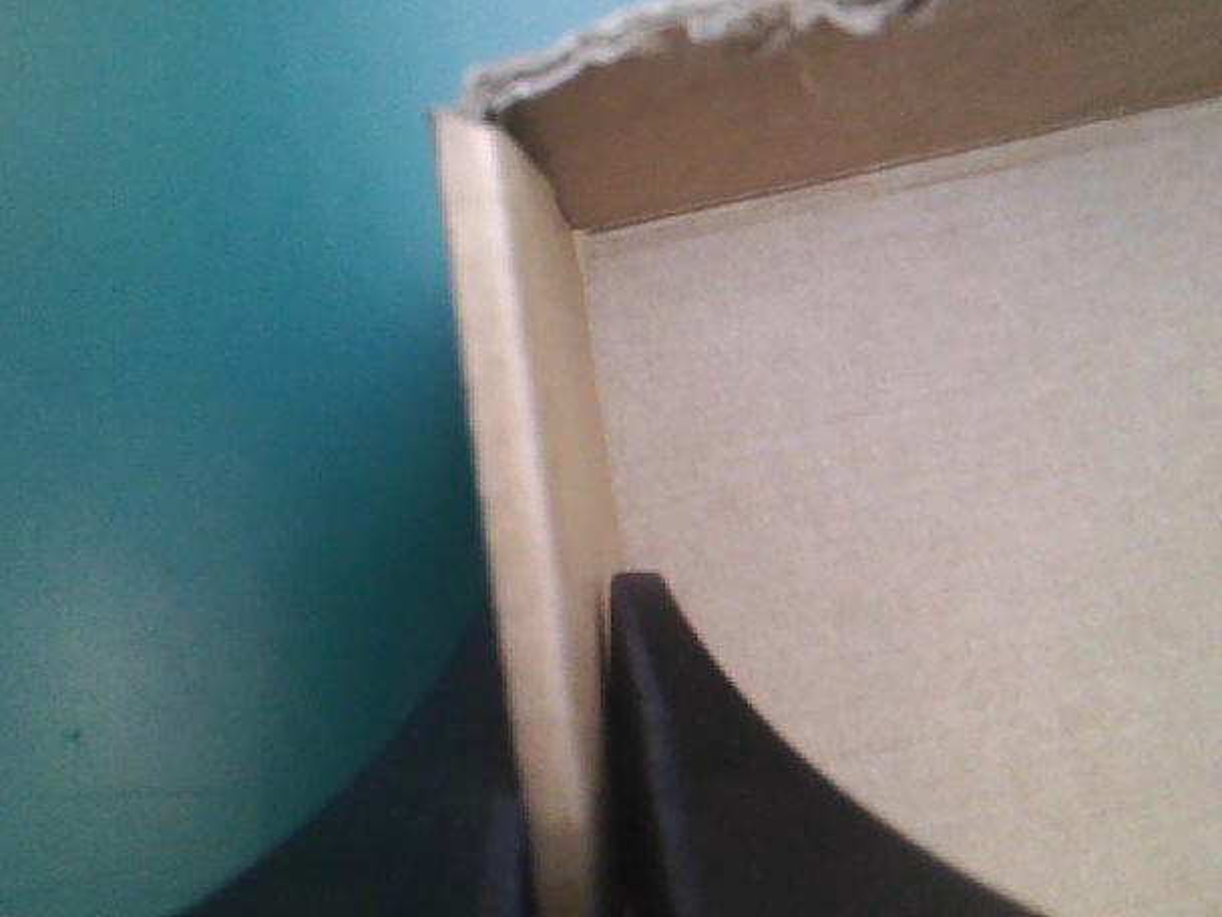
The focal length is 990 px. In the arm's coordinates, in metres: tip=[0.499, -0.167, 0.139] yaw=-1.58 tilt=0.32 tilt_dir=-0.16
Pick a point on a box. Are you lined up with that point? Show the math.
Box: at (835, 244)
Going straight down, the gripper lands at: (565, 553)
Offset right in the picture ≈ 0.043 m
Offset up in the picture ≈ 0.050 m
Picture right, in the arm's axes = (cos(yaw), sin(yaw)) = (cos(-1.58), sin(-1.58)) = (-0.009, -1.000)
Picture up, in the arm's axes = (-sin(yaw), cos(yaw)) = (1.000, -0.009)
Move = offset right · picture right + offset up · picture up = 0.043 · (-0.009, -1.000) + 0.050 · (1.000, -0.009) = (0.050, -0.043) m
Target = tip + move = (0.499, -0.167) + (0.050, -0.043) = (0.549, -0.210) m
Length of the move = √(0.050² + (-0.043)²) = 0.066 m
Lined up (within 0.02 m)? 0.066 ≥ 0.02, so no
